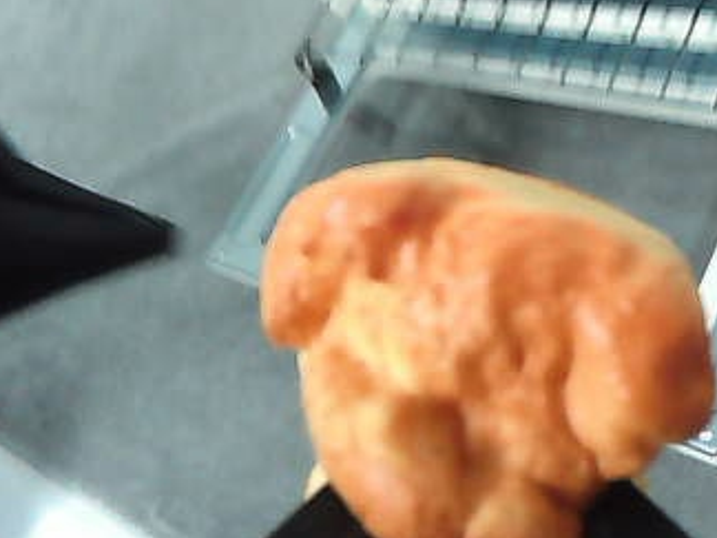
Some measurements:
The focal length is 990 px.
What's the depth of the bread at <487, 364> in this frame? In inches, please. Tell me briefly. Roughly 3.6 inches.
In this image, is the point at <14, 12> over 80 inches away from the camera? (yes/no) no
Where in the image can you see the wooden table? I can't spot any wooden table.
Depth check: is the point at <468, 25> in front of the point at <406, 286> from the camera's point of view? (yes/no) no
